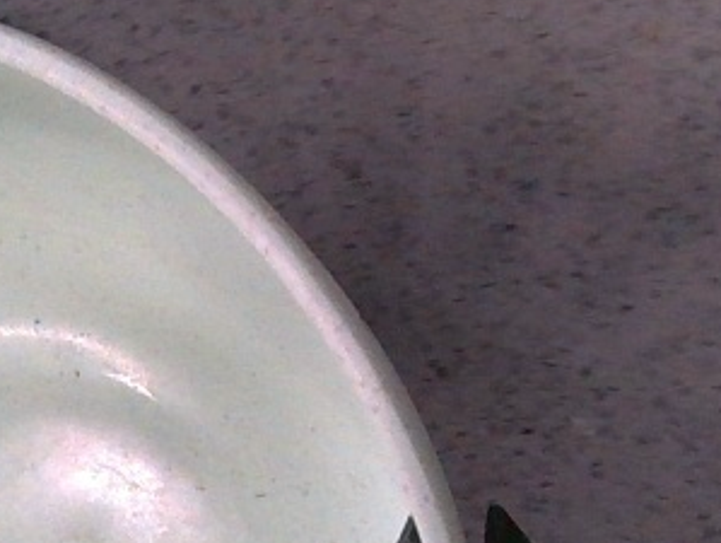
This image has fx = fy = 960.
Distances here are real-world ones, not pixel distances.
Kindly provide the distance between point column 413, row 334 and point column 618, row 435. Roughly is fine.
Just about 5 cm.

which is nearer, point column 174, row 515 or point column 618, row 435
Going with point column 174, row 515.

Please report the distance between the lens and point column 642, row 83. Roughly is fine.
The camera is 22 cm from point column 642, row 83.

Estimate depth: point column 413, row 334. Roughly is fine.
21 cm or so.

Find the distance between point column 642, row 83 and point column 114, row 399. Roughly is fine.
It's about 15 cm.

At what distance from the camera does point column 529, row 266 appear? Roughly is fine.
Depth: 22 cm.

